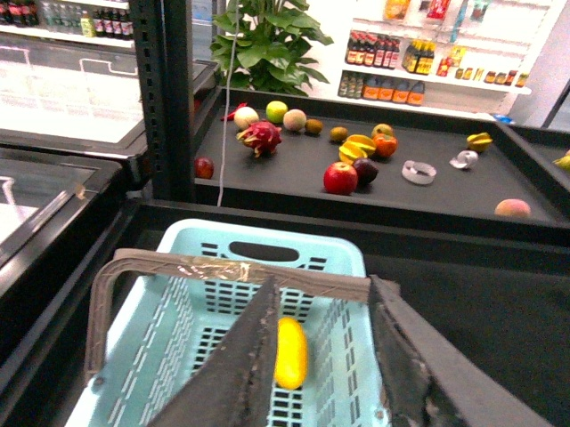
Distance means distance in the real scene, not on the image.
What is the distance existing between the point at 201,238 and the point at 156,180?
302 millimetres

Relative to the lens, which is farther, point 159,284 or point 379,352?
point 159,284

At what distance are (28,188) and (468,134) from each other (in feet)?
5.140

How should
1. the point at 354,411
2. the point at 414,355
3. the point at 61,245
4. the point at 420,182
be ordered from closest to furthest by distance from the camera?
the point at 414,355, the point at 354,411, the point at 61,245, the point at 420,182

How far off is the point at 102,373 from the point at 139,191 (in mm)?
543

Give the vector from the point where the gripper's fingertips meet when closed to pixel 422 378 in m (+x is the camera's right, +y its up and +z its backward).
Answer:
(0.016, -0.012, 0.035)

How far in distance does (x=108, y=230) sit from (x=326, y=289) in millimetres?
543

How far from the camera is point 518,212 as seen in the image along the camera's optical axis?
3.225ft

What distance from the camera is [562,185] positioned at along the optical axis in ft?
3.658

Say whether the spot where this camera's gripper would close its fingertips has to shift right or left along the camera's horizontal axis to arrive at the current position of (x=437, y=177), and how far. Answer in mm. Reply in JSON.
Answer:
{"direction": "right", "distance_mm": 506}

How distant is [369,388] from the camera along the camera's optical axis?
38.5cm

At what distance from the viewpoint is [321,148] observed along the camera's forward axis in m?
1.277

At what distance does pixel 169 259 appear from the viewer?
31.5cm

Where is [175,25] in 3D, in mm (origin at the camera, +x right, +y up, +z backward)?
(-191, 340, -620)

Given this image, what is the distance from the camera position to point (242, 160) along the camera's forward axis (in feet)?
3.735

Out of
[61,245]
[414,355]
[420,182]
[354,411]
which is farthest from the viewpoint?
[420,182]

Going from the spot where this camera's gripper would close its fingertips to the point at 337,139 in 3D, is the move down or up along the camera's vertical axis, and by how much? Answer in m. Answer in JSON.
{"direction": "up", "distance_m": 0.311}

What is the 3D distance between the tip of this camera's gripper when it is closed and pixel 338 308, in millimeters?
449

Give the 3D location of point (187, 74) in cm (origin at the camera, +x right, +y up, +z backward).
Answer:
(-18.5, 27.4, -67.2)

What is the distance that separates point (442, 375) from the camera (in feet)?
0.208

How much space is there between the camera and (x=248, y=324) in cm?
7.7

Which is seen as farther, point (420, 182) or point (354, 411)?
point (420, 182)

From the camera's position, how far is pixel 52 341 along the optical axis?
49.8 centimetres

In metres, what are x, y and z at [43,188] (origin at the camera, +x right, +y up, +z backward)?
(-0.480, 0.060, -0.700)

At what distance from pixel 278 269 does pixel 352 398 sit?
0.221m

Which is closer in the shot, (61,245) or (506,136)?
(61,245)

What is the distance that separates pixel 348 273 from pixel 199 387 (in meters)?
0.467
